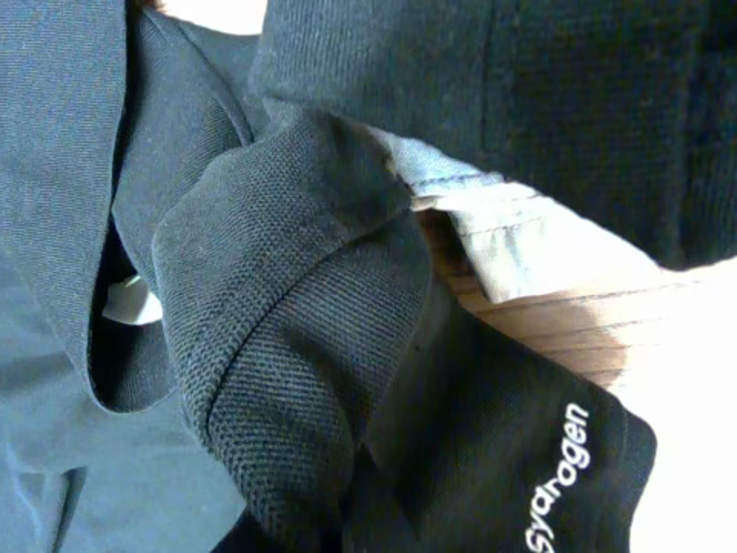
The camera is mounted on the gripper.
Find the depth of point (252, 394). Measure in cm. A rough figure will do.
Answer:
9 cm
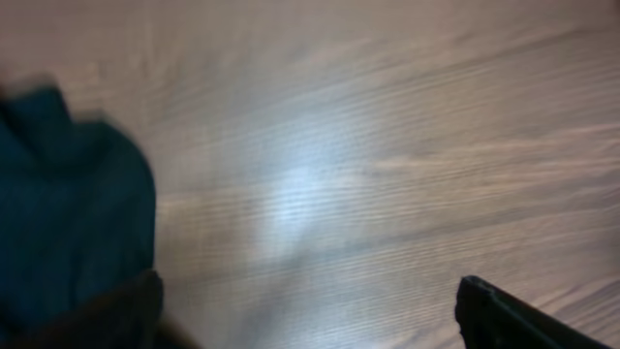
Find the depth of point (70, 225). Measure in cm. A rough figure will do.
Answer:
24 cm
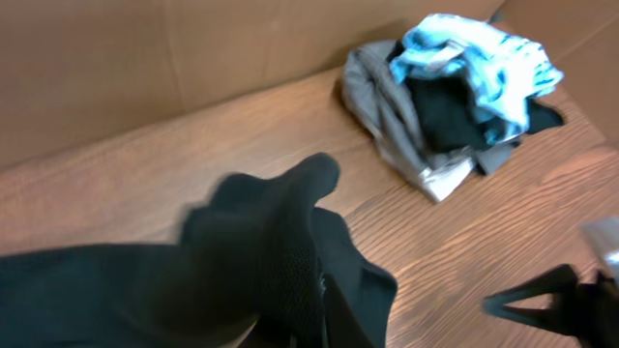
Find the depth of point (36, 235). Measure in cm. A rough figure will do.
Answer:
40 cm
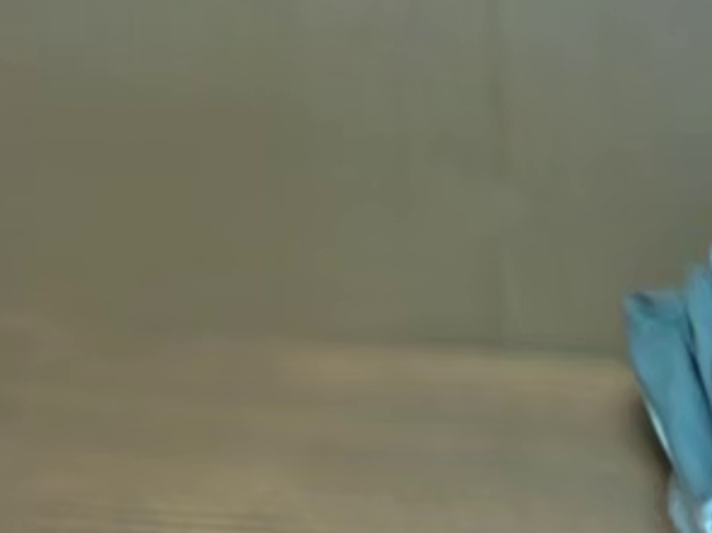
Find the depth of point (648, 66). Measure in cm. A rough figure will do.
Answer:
56 cm
